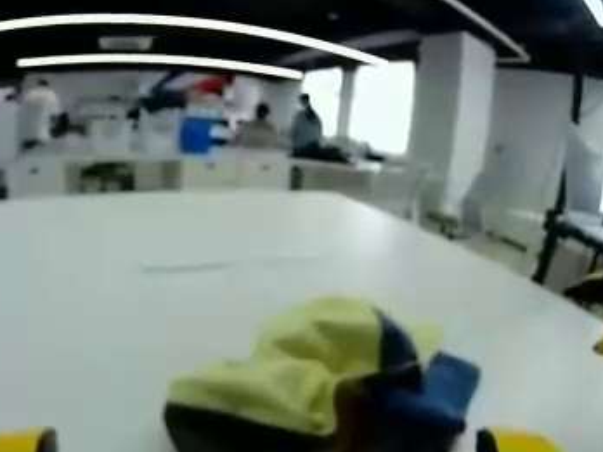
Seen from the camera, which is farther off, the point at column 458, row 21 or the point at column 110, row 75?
The point at column 110, row 75.

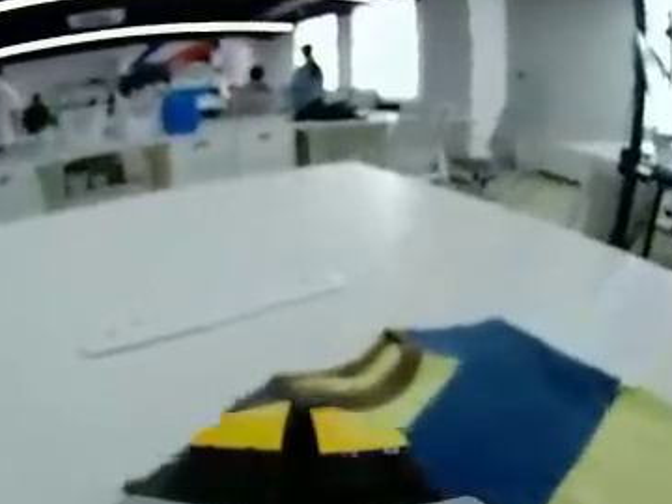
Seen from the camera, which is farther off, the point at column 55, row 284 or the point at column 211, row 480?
The point at column 55, row 284.

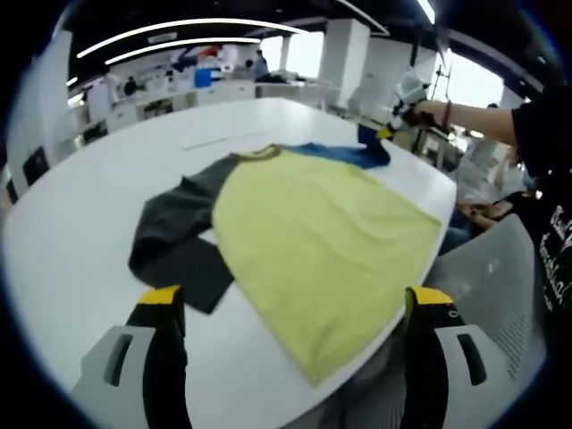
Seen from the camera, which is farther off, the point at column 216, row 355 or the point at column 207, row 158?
The point at column 207, row 158.

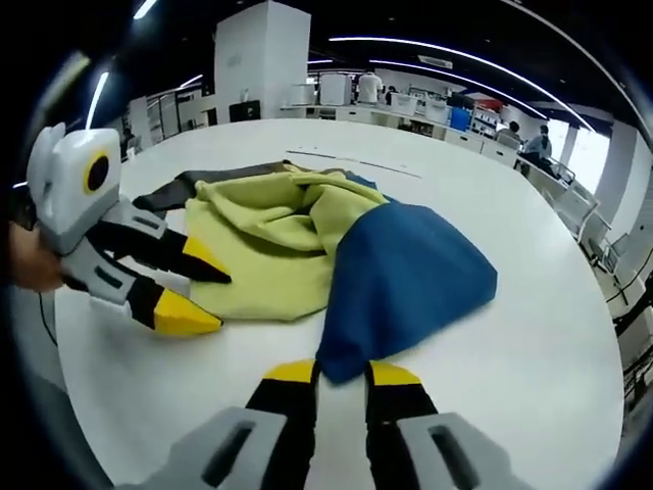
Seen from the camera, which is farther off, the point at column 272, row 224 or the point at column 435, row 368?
The point at column 272, row 224.

